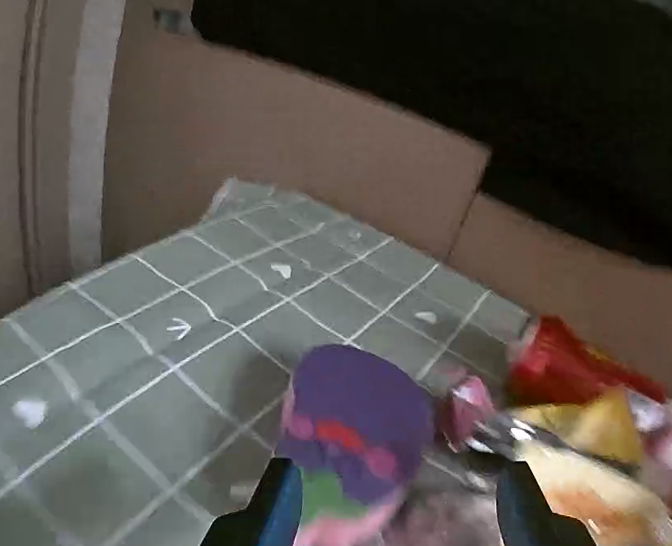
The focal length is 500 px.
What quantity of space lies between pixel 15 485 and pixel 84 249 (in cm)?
60.7

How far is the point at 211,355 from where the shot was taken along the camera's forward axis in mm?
256

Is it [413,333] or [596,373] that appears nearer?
[596,373]

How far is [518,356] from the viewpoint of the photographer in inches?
10.92

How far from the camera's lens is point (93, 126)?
60.6cm

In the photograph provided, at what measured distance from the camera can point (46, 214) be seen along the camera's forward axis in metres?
0.607

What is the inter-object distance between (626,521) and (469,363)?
17.3 cm

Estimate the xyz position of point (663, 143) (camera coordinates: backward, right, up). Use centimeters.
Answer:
(-29.6, 23.0, 10.2)

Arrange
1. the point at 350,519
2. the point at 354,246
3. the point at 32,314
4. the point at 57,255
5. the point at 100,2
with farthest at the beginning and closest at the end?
the point at 57,255 > the point at 100,2 > the point at 354,246 > the point at 32,314 > the point at 350,519

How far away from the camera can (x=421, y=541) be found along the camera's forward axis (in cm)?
19.2

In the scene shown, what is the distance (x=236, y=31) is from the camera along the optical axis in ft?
1.537

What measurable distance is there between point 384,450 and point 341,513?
38 millimetres

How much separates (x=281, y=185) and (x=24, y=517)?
0.404 m

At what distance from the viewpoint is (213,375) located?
245mm

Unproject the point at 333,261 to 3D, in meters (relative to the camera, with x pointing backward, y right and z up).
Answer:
(-0.376, -0.002, 0.009)

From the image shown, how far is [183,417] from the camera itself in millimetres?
217

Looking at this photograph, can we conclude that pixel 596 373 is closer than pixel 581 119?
Yes
